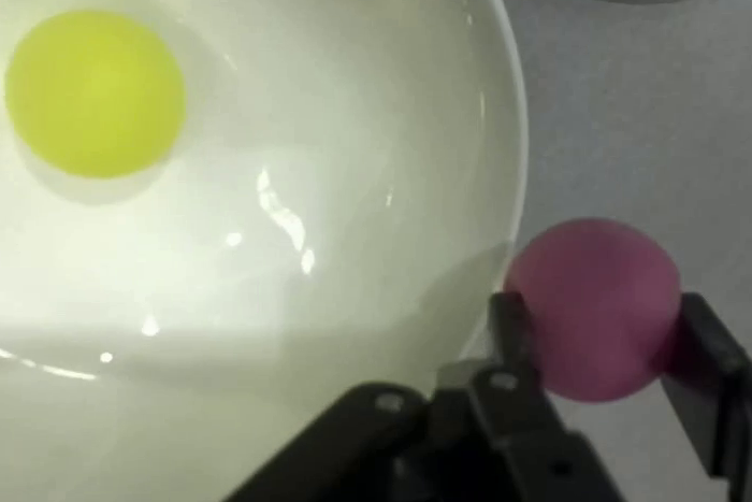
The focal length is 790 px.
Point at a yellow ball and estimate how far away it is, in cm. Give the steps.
Position in the image: (94, 94)
Opposite edges: (95, 10), (95, 177)
Apparent size = 177 - 10 = 167 px
Physical size ~ 3.8 cm
Distance from the camera = focal length * physical size / apparent size = 790 * 3.8 / 167 = 18.0 cm
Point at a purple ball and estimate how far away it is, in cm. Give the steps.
Position in the image: (594, 262)
Opposite edges: (574, 400), (600, 218)
Apparent size = sqrt((600 - 574)**2 + (400 - 218)**2) = 184 px
Physical size ~ 3.9 cm
Distance from the camera = focal length * physical size / apparent size = 790 * 3.9 / 184 = 16.7 cm
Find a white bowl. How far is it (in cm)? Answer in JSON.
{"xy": [359, 124], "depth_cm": 22.4}
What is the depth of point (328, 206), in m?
0.233
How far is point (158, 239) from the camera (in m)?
0.222
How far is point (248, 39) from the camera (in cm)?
21.3
